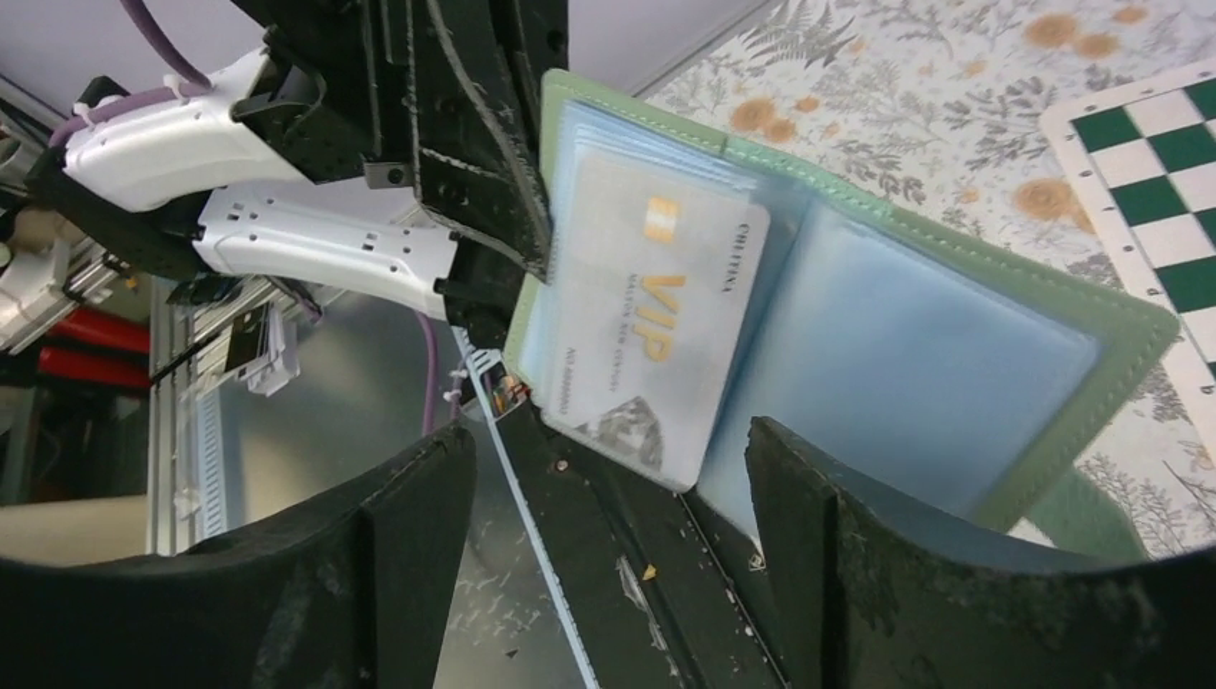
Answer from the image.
Find the distance between the pale whitish-grey credit card at pixel 664,240 and the light-blue inner sleeve at pixel 909,369. [metres]
=> 0.065 m
the depth at the pale whitish-grey credit card at pixel 664,240 in metres?
=> 0.157 m
Is the pale whitish-grey credit card at pixel 664,240's width under 0.02 m?
=> No
How far is the light-blue inner sleeve at pixel 909,369 from where the picture was taken in metres?
=> 0.132 m
